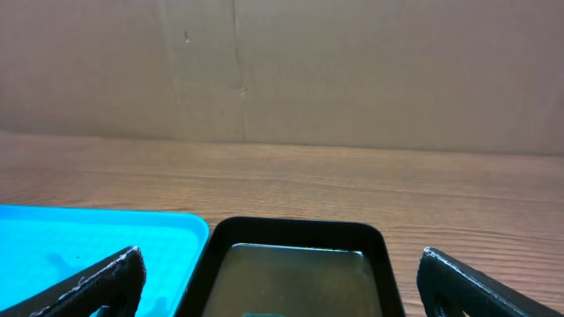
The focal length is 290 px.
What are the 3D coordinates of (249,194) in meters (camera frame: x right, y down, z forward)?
(-0.048, 0.060, 0.469)

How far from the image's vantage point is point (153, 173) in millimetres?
536

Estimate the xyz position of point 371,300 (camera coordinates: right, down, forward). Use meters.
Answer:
(0.091, 0.142, 0.282)

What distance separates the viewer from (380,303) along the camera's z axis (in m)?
0.278

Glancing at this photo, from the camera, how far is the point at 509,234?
0.368 metres

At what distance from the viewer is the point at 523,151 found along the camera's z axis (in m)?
0.583

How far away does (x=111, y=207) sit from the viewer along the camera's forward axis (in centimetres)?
44.0

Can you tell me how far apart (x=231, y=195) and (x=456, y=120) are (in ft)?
1.541

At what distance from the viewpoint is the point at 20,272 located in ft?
1.058

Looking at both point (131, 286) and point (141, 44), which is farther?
point (141, 44)

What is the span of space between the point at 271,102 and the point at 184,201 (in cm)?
27.5

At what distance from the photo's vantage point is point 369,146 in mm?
624

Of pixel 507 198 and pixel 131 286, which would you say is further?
pixel 507 198

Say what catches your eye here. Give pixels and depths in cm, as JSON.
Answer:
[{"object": "brown cardboard wall", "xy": [282, 71], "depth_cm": 57.4}]

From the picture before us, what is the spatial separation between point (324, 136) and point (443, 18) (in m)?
0.303

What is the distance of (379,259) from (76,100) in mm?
751

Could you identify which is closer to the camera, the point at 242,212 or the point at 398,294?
the point at 398,294

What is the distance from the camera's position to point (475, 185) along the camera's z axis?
18.83 inches
